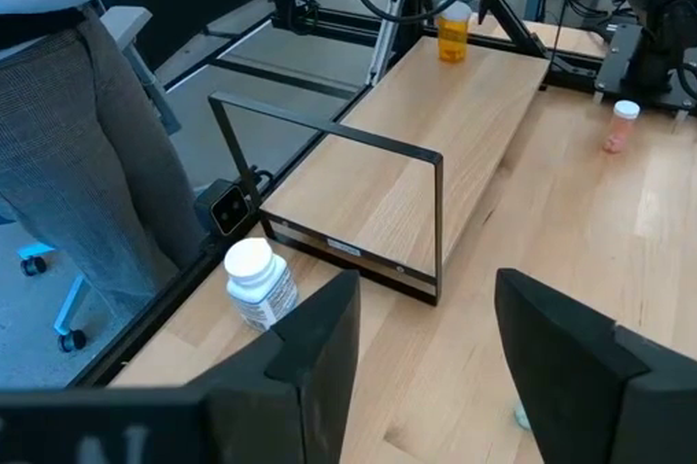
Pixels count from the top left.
If someone who confuses left with right were asked to point at the object on the right here, which would they point at, the white round bottle cap located at x=250, y=253 or the orange white-capped bottle located at x=629, y=109?
The white round bottle cap.
If you scanned the image starting at its right edge, which would you reach last, the white round bottle cap located at x=250, y=253 or the orange white-capped bottle located at x=629, y=109?
The white round bottle cap.
